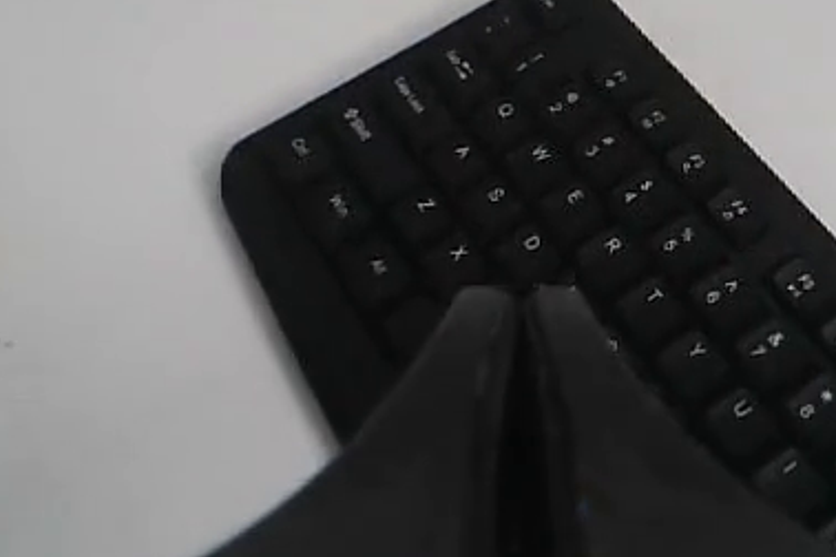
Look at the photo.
the keyboard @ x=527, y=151 distance from fingertips: 21.4 cm
